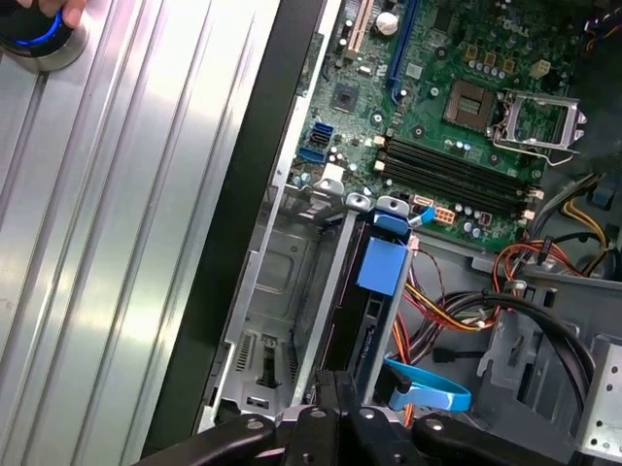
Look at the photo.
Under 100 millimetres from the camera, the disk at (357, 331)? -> no
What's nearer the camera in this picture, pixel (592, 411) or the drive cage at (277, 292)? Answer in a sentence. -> I'd say pixel (592, 411).
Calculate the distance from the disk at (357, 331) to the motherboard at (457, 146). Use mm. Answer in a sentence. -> That's roughly 217 millimetres.
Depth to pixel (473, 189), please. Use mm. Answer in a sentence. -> Its depth is about 340 millimetres.
